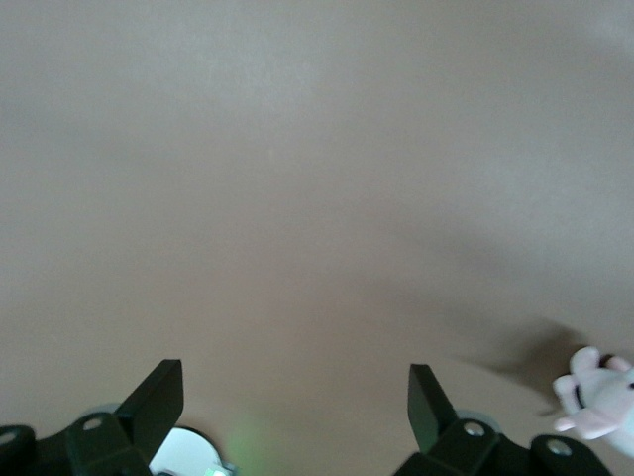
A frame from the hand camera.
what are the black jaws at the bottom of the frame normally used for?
They're used to grip and hold objects.

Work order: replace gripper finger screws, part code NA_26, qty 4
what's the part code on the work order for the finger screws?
NA_26

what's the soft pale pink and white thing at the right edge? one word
toy

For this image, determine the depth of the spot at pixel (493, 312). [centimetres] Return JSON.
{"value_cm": 56.9}

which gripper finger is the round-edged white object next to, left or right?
the left finger

